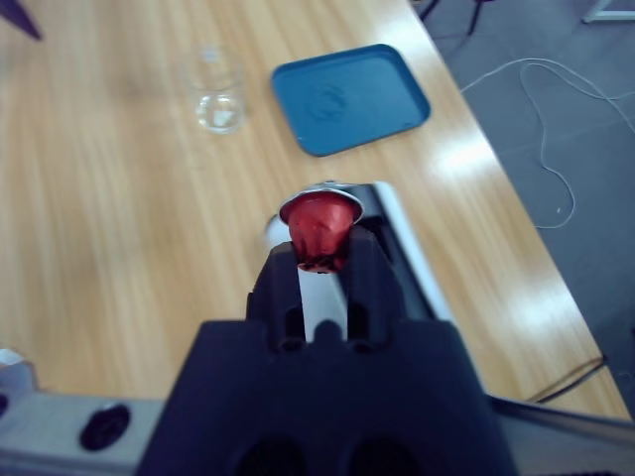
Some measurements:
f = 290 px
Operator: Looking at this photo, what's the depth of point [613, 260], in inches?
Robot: Approximately 54.8 inches
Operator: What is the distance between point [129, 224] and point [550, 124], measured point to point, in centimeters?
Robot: Approximately 200.1 centimeters
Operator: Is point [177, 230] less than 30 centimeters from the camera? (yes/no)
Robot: No
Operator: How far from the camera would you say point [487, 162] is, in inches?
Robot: Approximately 19.4 inches
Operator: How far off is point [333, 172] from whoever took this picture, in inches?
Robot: Approximately 17.3 inches
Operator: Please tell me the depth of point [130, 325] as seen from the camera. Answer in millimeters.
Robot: Approximately 340 millimeters
